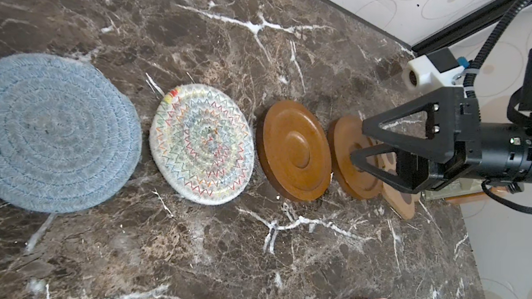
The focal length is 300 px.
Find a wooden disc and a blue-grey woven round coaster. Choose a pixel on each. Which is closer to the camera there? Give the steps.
Wooden disc: pixel (295, 156), depth ≈ 32.8 cm
Blue-grey woven round coaster: pixel (46, 124), depth ≈ 19.4 cm
Compare the depths: 19.4 < 32.8
Answer: blue-grey woven round coaster
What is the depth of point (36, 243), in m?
0.182
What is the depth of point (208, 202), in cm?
24.9
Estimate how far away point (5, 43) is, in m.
0.197
